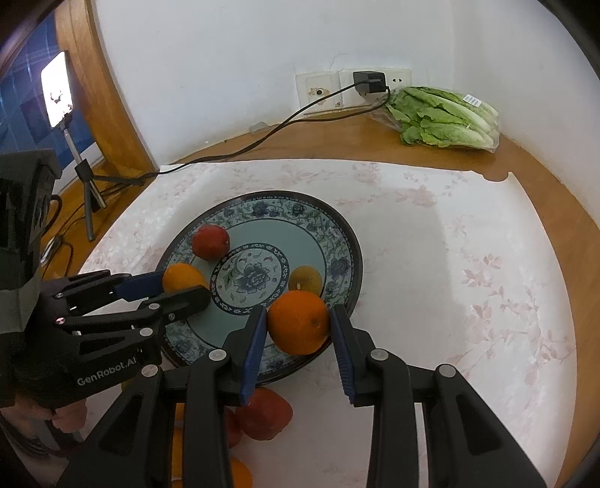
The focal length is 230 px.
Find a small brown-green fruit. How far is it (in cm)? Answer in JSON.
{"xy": [306, 280], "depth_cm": 14.4}
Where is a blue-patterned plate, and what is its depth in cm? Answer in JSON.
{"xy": [338, 232], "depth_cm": 18.1}
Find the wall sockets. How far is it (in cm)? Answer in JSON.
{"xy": [345, 101], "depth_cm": 40.3}
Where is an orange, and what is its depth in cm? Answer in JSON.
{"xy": [184, 277], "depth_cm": 15.8}
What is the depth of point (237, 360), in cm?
7.6
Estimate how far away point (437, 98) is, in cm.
25.7
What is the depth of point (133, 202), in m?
0.333
